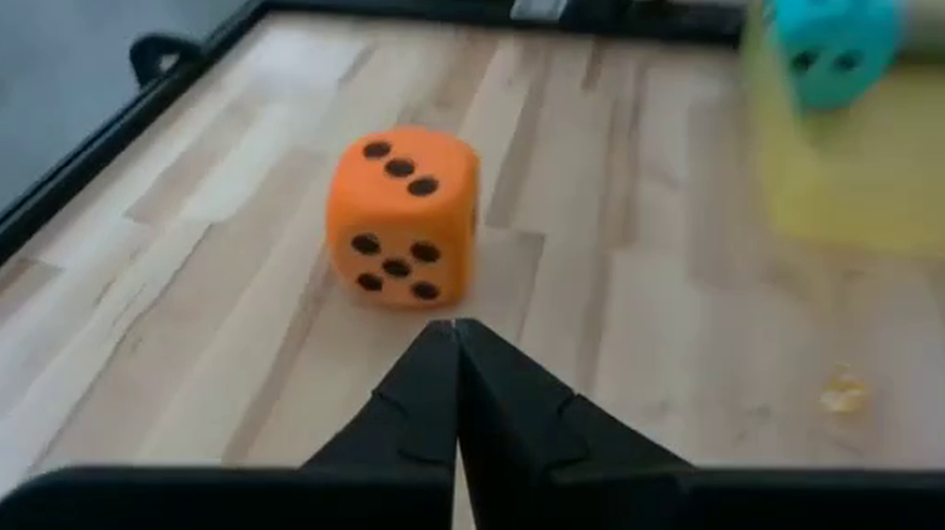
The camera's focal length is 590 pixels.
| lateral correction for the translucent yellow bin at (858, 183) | right |
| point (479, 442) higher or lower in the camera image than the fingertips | lower |
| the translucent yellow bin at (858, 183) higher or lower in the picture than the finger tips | higher |
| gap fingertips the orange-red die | 20.8 cm |
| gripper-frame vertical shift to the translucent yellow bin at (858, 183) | down: 2.9 cm |
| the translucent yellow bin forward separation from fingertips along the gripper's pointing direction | 22.8 cm |
